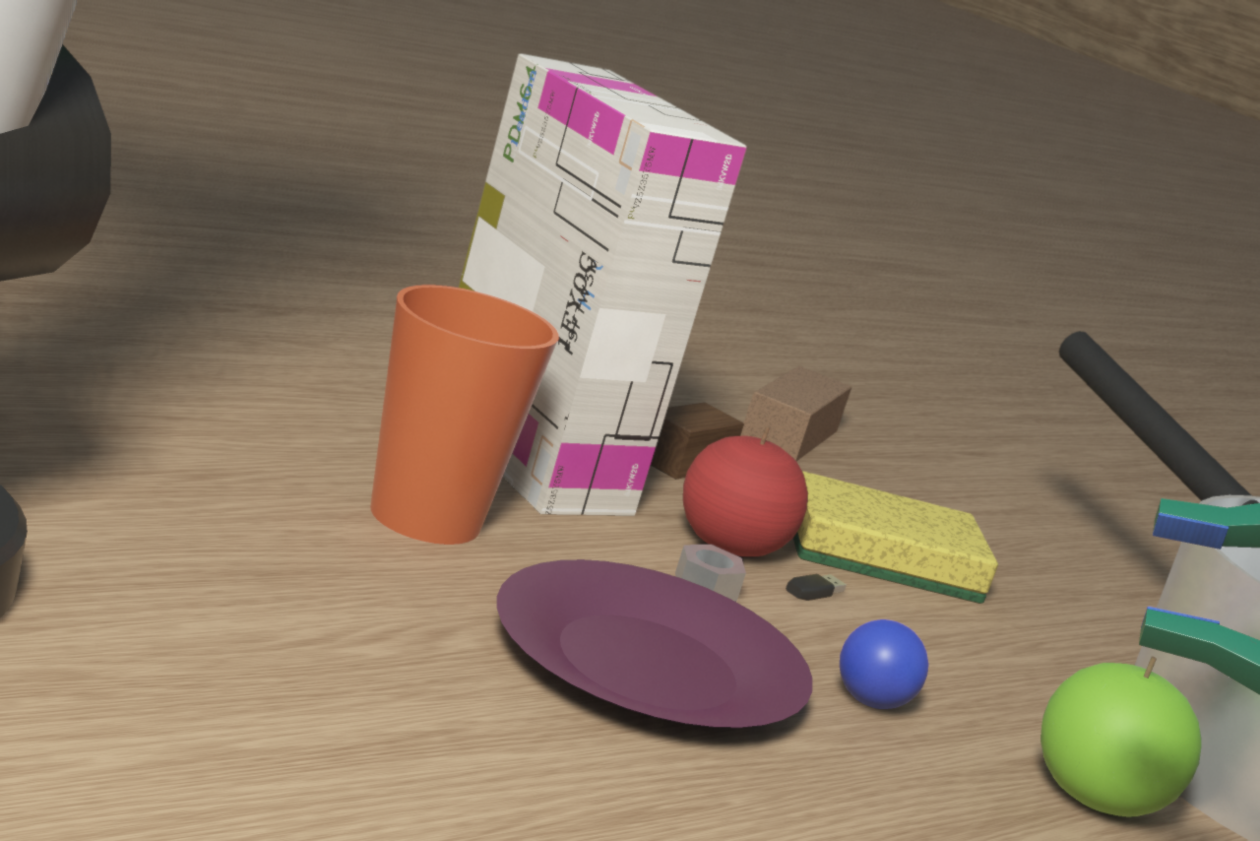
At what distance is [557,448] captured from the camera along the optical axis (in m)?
0.982

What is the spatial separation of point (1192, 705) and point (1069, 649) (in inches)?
5.62

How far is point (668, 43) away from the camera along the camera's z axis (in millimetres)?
2946

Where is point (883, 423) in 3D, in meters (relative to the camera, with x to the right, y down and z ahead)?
(0.184, 0.002, 1.328)

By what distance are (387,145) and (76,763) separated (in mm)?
1125

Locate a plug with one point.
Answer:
[814,586]

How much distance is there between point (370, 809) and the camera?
2.250 ft

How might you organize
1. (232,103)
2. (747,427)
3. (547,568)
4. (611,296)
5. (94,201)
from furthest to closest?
(232,103)
(747,427)
(611,296)
(547,568)
(94,201)

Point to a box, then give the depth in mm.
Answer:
(797, 411), 1182 mm

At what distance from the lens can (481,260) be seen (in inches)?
41.64

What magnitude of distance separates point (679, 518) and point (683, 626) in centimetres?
15.4

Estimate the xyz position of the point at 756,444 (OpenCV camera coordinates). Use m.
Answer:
(0.069, 0.013, 1.001)

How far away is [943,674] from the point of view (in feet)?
3.104

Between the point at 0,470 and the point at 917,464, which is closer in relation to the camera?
the point at 0,470

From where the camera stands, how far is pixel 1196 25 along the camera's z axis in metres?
4.912

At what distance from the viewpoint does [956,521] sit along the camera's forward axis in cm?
108.8

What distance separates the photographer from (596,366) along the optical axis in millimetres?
970

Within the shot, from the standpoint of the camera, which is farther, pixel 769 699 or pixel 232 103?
pixel 232 103

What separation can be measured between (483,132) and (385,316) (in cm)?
69.5
